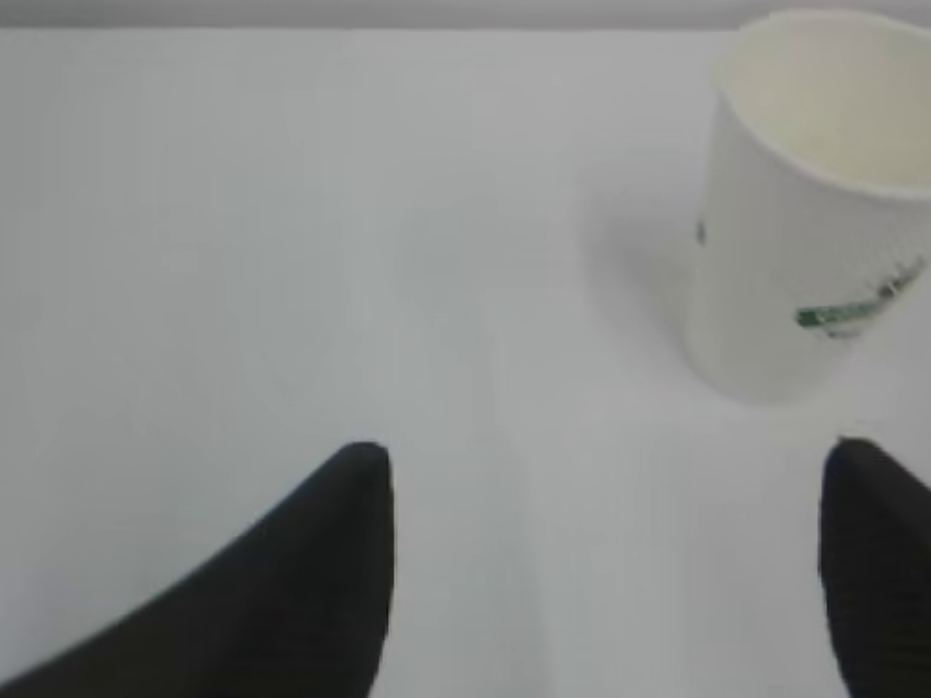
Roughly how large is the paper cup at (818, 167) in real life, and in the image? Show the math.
Physical size ≈ 12.6 cm
Edges: (685, 339), (924, 31)
Size in the image = sqrt((924 - 685)^2 + (339 - 31)^2) = 390 px
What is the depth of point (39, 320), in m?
0.307
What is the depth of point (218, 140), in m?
0.381
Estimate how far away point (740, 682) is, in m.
0.249
